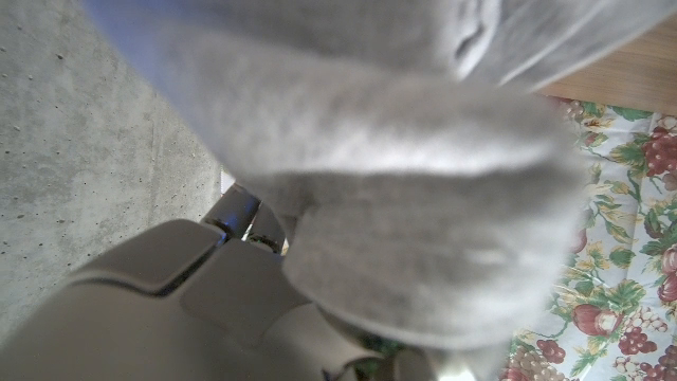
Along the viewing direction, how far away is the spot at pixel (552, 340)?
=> Approximately 0.486 metres.
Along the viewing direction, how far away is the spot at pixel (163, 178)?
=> Approximately 0.429 metres.
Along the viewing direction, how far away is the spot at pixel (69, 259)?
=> Approximately 0.308 metres.
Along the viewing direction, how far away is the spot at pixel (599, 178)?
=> Approximately 0.461 metres.
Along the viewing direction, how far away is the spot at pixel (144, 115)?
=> Approximately 0.369 metres.
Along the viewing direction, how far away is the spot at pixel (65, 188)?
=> Approximately 0.289 metres.
